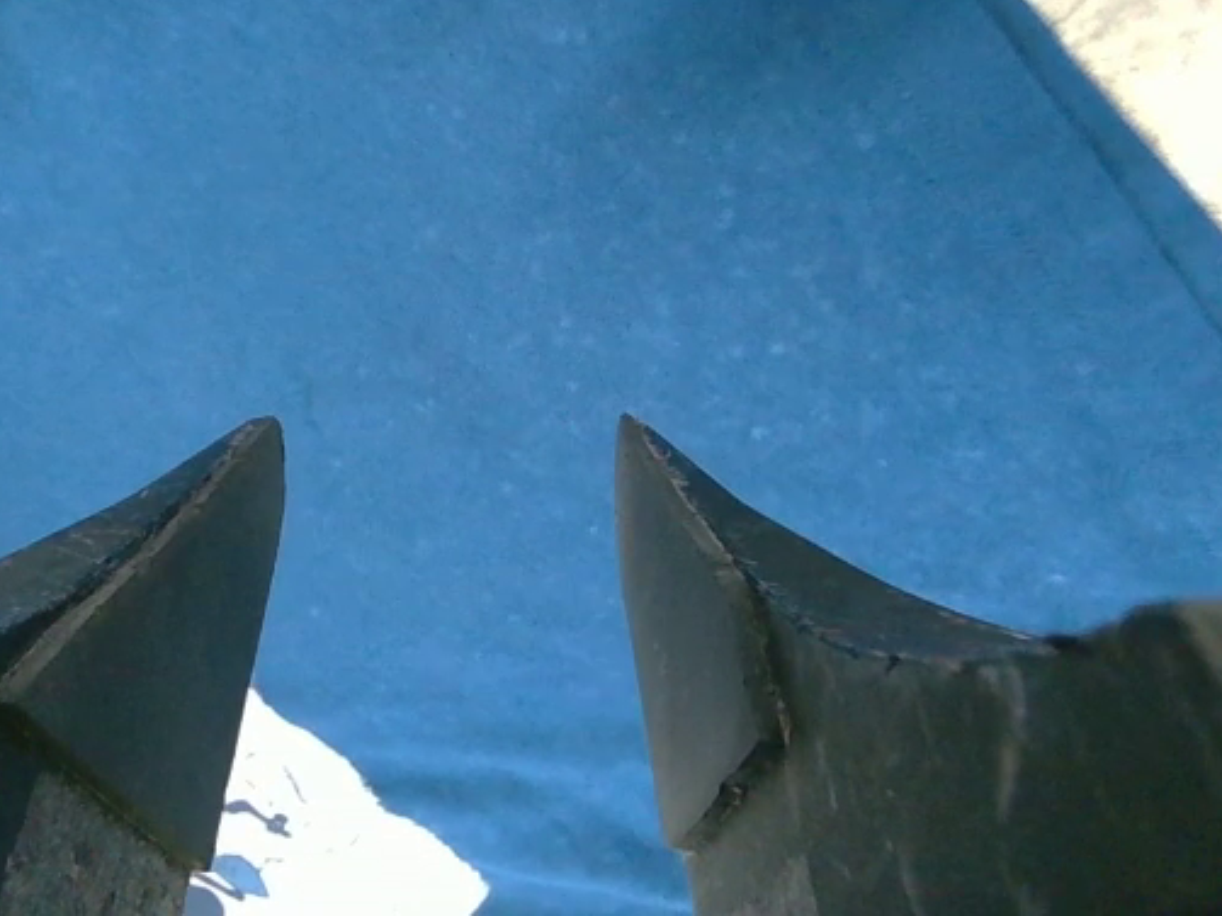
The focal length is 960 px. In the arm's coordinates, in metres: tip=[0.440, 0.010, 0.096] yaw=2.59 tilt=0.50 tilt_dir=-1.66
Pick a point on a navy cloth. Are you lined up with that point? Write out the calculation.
Navy cloth: at (455, 108)
Going straight down, the gripper lands at: (541, 267)
Offset right in the picture ≈ -0.020 m
Offset up in the picture ≈ 0.036 m
Picture right, in the arm's axes = (cos(yaw), sin(yaw)) = (cos(2.59), sin(2.59)) = (-0.852, 0.524)
Picture up, in the arm's axes = (-sin(yaw), cos(yaw)) = (-0.524, -0.852)
Move = offset right × picture right + offset up × picture up = -0.020 × (-0.852, 0.524) + 0.036 × (-0.524, -0.852) = (-0.002, -0.041) m
Goal = tip + move = (0.440, 0.010) + (-0.002, -0.041) = (0.438, -0.031) m
Distance to move = √((-0.002)² + (-0.041)²) = 0.041 m
Lined up (within 0.02 m)? 0.041 ≥ 0.02, so no
